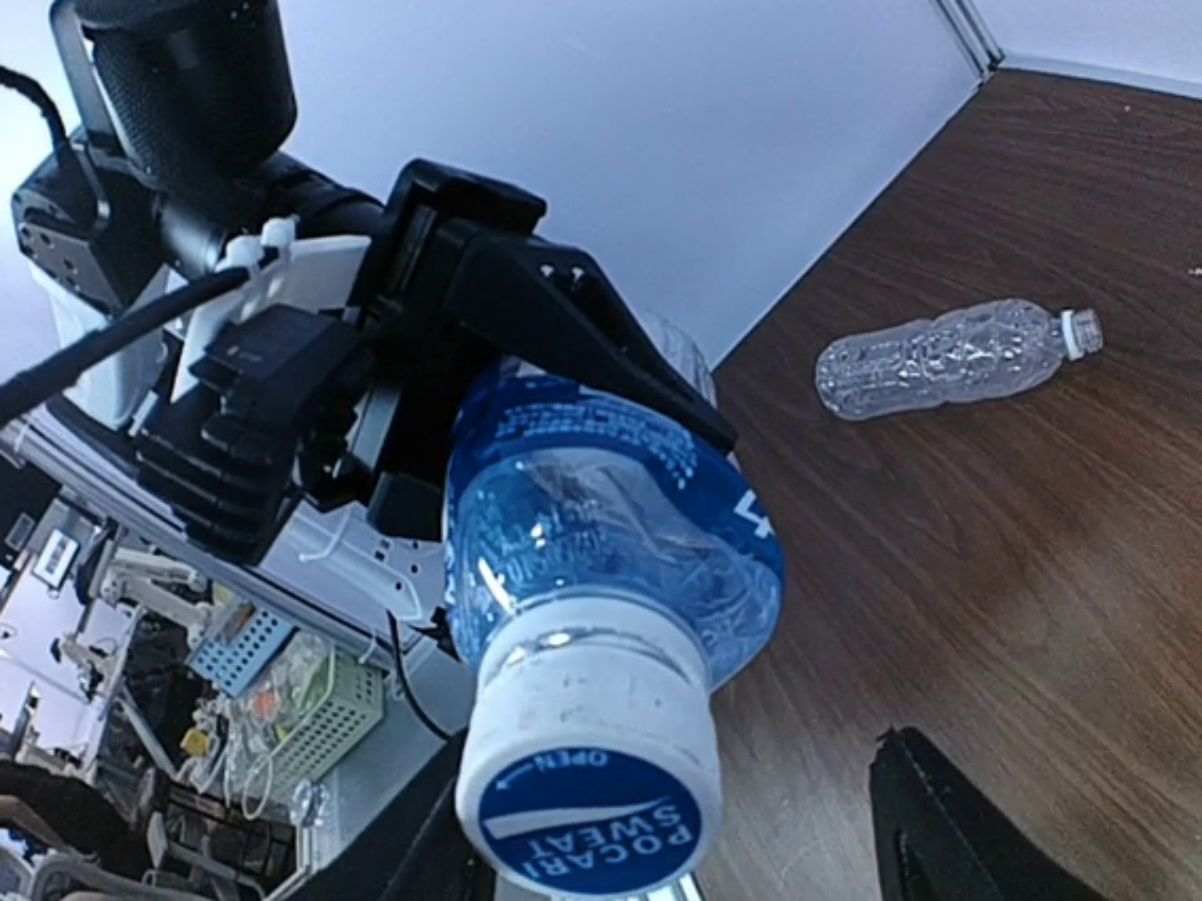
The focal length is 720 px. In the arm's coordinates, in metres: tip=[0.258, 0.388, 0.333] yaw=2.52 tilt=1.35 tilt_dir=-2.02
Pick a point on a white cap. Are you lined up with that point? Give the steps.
White cap: pixel (590, 796)
Going straight down, the gripper lands at: (690, 772)
Error right in the picture ≈ 0.009 m (measured parallel to the ground, though from here the point appears left of the landing spot)
Error up in the picture ≈ -0.012 m
Picture right, in the arm's axes = (cos(yaw), sin(yaw)) = (cos(2.52), sin(2.52)) = (-0.813, 0.582)
Picture up, in the arm's axes = (-sin(yaw), cos(yaw)) = (-0.582, -0.813)
Move = error right × picture right + error up × picture up = 0.009 × (-0.813, 0.582) + (-0.012) × (-0.582, -0.813) = (0.000, 0.015) m
New position = tip + move = (0.258, 0.388) + (0.000, 0.015) = (0.258, 0.403) m
Distance to move = √(0.000² + 0.015²) = 0.015 m
Lined up (within 0.02 m)? 0.015 < 0.02, so yes
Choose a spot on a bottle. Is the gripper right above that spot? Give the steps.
Bottle: pixel (991, 350)
Going straight down, the gripper lands at: (690, 772)
Error right in the picture ≈ 0.053 m
Error up in the picture ≈ 0.316 m
Picture right, in the arm's axes = (cos(yaw), sin(yaw)) = (cos(2.52), sin(2.52)) = (-0.813, 0.582)
Picture up, in the arm's axes = (-sin(yaw), cos(yaw)) = (-0.582, -0.813)
Move = error right × picture right + error up × picture up = 0.053 × (-0.813, 0.582) + 0.316 × (-0.582, -0.813) = (-0.227, -0.226) m
New position = tip + move = (0.258, 0.388) + (-0.227, -0.226) = (0.031, 0.162) m
Distance to move = √((-0.227)² + (-0.226)²) = 0.320 m
Lined up (within 0.02 m)? 0.320 ≥ 0.02, so no
